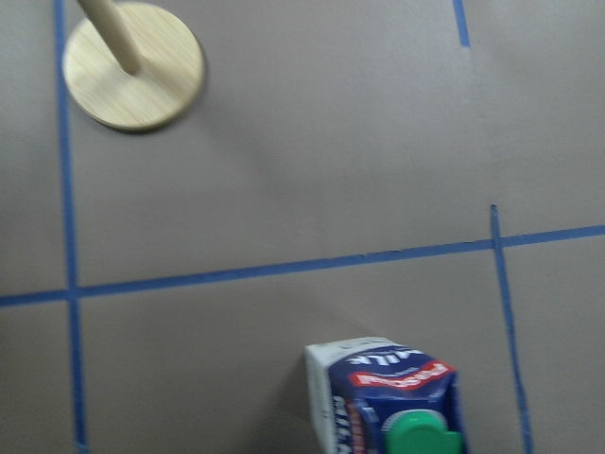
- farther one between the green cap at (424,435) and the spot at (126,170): spot at (126,170)
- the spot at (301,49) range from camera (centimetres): 44.1
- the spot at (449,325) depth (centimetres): 42.0
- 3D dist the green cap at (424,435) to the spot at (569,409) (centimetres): 27.6
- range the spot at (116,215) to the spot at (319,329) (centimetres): 21.4
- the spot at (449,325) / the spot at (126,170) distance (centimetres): 33.8
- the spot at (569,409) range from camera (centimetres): 42.1
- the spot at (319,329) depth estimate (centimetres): 40.8
